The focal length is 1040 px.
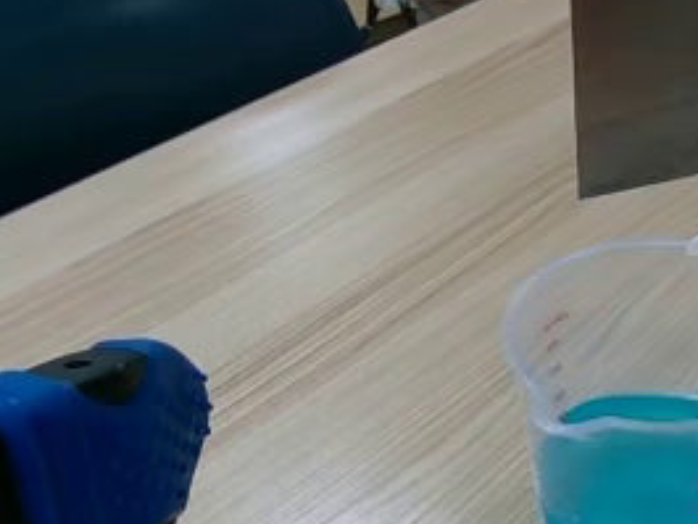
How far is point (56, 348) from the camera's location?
491 millimetres

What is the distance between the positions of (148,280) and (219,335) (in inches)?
2.62

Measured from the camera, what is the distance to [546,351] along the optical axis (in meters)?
0.334

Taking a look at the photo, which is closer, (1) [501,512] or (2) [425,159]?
(1) [501,512]

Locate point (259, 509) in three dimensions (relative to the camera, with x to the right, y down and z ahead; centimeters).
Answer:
(-3.2, 9.1, 38.4)

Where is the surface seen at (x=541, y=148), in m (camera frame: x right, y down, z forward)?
(0.110, -0.064, 0.587)

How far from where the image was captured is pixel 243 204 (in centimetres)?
58.2

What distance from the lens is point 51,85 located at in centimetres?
67.7

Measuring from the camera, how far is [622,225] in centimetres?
50.8

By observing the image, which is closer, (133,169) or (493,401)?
(493,401)

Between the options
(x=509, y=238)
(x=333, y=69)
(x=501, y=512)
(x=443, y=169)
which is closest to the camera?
(x=501, y=512)

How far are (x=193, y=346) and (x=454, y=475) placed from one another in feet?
0.488

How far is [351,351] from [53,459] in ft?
1.198

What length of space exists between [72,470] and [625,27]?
0.188 metres

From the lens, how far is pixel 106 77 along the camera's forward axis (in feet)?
2.263

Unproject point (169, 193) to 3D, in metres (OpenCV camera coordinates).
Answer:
(-0.096, -0.037, 0.602)

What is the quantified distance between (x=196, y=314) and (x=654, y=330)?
23.0cm

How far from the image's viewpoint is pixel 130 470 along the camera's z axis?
101 millimetres

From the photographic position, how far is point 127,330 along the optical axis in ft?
1.622

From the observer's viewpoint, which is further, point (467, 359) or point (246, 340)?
point (246, 340)

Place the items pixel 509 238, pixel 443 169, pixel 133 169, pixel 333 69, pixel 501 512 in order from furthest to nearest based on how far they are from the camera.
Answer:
1. pixel 333 69
2. pixel 133 169
3. pixel 443 169
4. pixel 509 238
5. pixel 501 512

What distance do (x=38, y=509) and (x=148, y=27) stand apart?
644mm

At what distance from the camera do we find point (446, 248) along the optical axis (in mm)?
513
